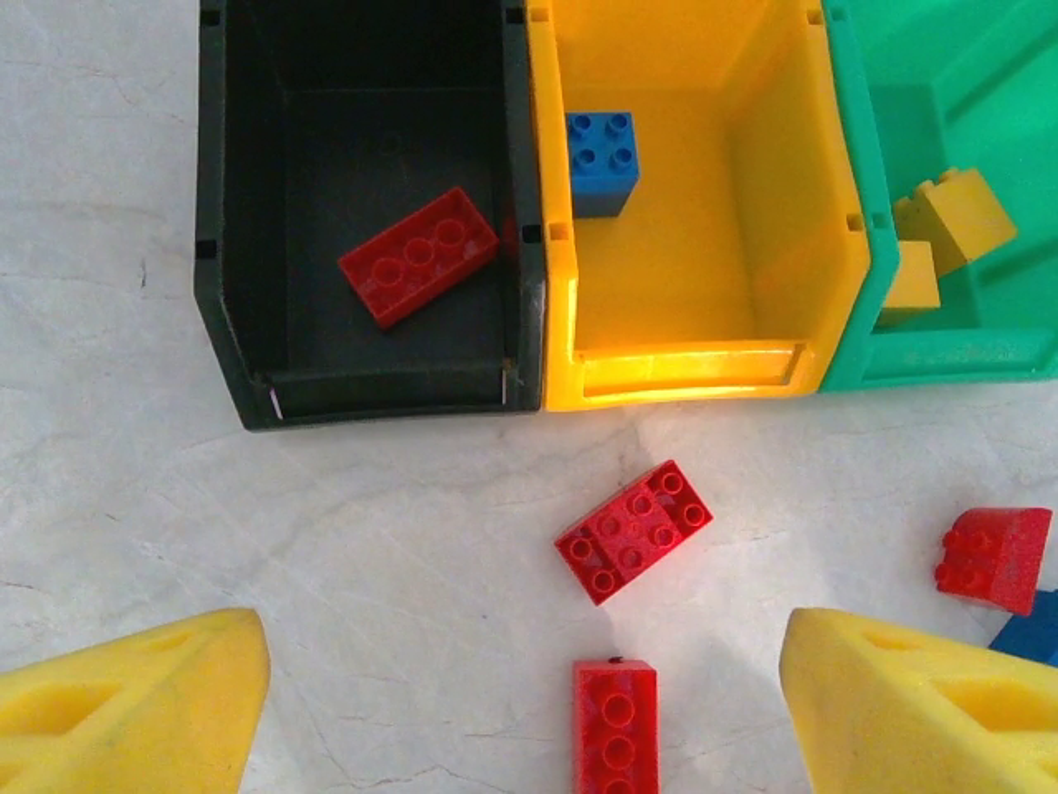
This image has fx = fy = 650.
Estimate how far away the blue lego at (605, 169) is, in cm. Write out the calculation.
Real size ≈ 4.8 cm
Opposite edges: (602, 111), (608, 217)
Size in the image = √((608 − 602)² + (217 − 111)²) = 106 px
Depth = focal length × real size ÷ size in the image = 650 × 4.8 ÷ 106 = 29.4 cm
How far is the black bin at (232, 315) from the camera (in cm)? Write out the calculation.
Real size ≈ 11.9 cm
Opposite edges: (195, 215), (539, 215)
Size in the image = 539 − 195 = 344 px
Depth = focal length × real size ÷ size in the image = 650 × 11.9 ÷ 344 = 22.5 cm
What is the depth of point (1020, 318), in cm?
30.3
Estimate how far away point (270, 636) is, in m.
0.274
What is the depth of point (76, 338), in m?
0.288
